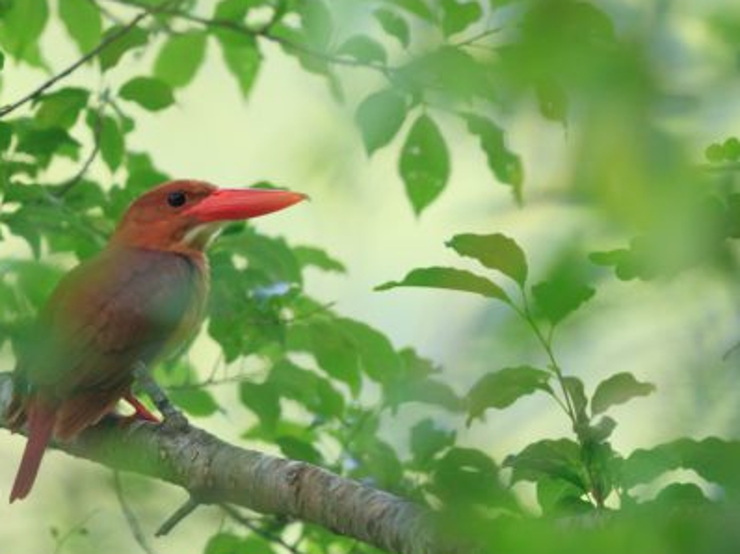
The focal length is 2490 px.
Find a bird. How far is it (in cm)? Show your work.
Pixel: (125, 311)
Endpoints: (10, 501), (225, 188)
Span in the image = √((225 - 10)² + (501 - 188)²) = 380 px
Actual span ≈ 22.3 cm
Distance = focal length × actual span / span in the image = 2490 × 22.3 / 380 = 146.1 cm
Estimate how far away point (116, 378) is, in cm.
142.1
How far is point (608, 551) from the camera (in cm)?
76.7
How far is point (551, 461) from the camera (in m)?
1.079
